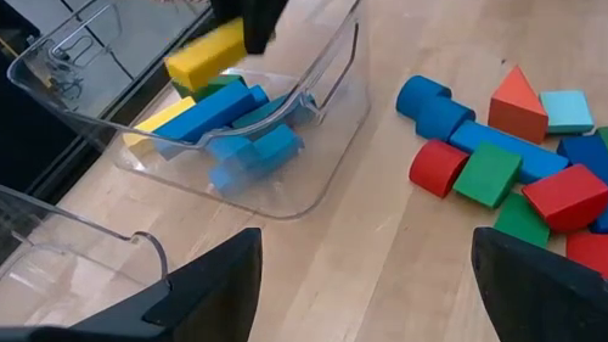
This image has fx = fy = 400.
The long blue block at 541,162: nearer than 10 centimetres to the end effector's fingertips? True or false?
False.
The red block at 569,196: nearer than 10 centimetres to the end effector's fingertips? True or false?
False.
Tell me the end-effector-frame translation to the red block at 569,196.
Right by 13.0 centimetres; down by 3.0 centimetres; forward by 11.6 centimetres.
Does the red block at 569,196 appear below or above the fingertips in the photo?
Above.
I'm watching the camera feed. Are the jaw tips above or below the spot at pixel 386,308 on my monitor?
Above.
